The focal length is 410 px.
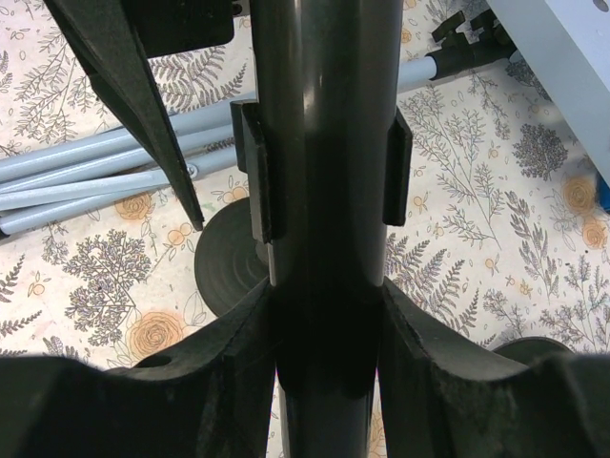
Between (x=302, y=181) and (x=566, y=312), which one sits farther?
(x=566, y=312)

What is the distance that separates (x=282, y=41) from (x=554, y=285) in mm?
388

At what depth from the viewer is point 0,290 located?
30.5 centimetres

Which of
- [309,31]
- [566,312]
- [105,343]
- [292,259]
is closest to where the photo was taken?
[309,31]

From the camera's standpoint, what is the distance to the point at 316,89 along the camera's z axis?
86 mm

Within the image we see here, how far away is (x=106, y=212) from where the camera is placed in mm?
325

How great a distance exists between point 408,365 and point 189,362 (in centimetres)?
4.0

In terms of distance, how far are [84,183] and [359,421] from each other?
10.14 inches

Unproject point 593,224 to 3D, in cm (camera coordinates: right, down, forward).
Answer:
(28.9, -0.4, 39.3)

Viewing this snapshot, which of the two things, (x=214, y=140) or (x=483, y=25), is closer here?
(x=214, y=140)

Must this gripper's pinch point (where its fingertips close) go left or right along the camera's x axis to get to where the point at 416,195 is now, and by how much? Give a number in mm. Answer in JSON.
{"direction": "right", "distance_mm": 93}

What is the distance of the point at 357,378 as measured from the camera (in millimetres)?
118

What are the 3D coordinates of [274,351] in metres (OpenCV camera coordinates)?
(-0.009, 0.036, 0.120)

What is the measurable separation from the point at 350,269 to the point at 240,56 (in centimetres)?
31.1

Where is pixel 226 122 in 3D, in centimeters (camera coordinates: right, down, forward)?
(-5.8, -7.8, 30.9)

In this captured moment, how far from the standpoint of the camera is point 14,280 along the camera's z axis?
1.008ft

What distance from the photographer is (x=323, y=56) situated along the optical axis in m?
0.084

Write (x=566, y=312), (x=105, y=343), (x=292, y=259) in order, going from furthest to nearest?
(x=566, y=312)
(x=105, y=343)
(x=292, y=259)

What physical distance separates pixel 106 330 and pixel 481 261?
316 mm

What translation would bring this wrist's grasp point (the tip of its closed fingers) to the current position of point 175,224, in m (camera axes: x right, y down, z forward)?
(-0.109, -0.023, 0.182)

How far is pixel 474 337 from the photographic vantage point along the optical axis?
35.4cm

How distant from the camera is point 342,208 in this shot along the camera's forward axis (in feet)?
0.319

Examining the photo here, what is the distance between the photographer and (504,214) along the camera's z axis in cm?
37.9

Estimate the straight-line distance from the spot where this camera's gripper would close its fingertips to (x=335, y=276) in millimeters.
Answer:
46

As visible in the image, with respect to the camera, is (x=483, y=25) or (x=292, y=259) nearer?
(x=292, y=259)

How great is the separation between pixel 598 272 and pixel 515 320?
0.107 meters

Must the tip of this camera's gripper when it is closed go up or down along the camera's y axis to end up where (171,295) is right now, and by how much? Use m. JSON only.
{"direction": "down", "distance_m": 0.031}
